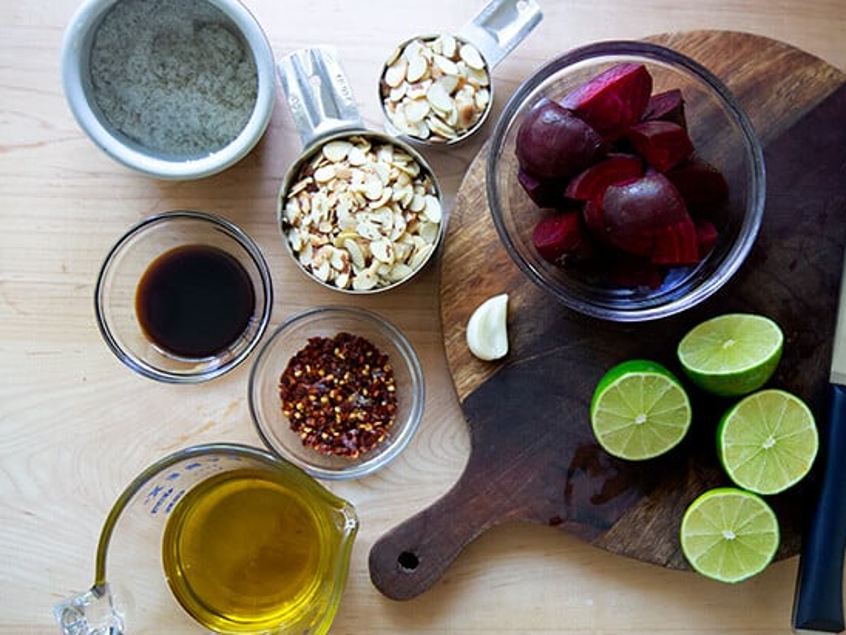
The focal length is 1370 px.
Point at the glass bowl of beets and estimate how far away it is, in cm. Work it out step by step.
Position in the image: (627, 181)
Edges: (531, 76), (720, 286)
Size in pixels = sqrt((720 - 531)**2 + (286 - 76)**2) = 283 px
True size ~ 13.4 cm
Depth = focal length * true size / size in pixels = 1370 * 13.4 / 283 = 64.9 cm
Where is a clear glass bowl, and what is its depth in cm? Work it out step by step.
Position in the image: (710, 144)
Edges: (488, 184), (763, 178)
Size in pixels = sqrt((763 - 488)**2 + (184 - 178)**2) = 275 px
True size ~ 13.4 cm
Depth = focal length * true size / size in pixels = 1370 * 13.4 / 275 = 66.8 cm
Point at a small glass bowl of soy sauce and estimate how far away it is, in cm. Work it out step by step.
Position in the image: (182, 297)
Edges: (101, 329), (264, 264)
Size in pixels = sqrt((264 - 101)**2 + (329 - 264)**2) = 175 px
True size ~ 8.9 cm
Depth = focal length * true size / size in pixels = 1370 * 8.9 / 175 = 69.7 cm
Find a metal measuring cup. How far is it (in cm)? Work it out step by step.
Position in the image: (352, 186)
Edges: (300, 50), (389, 288)
Size in pixels = sqrt((389 - 300)**2 + (288 - 50)**2) = 254 px
True size ~ 12.5 cm
Depth = focal length * true size / size in pixels = 1370 * 12.5 / 254 = 67.4 cm
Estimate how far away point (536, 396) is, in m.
0.693
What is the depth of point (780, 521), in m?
0.693
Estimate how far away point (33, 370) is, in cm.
70.3
